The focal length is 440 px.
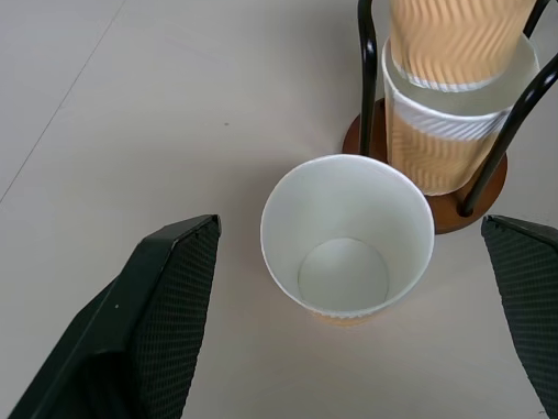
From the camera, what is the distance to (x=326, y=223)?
0.249m

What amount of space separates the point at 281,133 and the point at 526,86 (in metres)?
0.168

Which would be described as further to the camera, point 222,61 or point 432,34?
point 222,61

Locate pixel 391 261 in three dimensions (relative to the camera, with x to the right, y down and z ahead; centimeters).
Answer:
(6.6, 3.0, 25.2)

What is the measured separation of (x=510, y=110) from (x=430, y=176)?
6.5 centimetres

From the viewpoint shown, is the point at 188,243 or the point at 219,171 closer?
the point at 188,243

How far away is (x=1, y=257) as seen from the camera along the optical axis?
0.309 m

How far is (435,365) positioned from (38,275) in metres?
0.257

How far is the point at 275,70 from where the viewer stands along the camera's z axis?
335mm

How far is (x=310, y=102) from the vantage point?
1.040 feet

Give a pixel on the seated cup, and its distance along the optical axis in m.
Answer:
(448, 123), 0.190 m

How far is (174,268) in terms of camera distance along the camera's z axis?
0.250 ft

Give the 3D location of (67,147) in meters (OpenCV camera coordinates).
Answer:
(-0.160, -0.047, 0.337)

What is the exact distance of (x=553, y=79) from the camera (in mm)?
162

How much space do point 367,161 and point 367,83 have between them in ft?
0.116

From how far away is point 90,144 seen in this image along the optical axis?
334 mm

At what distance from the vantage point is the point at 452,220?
258 mm

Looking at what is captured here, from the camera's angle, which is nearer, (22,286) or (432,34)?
(432,34)
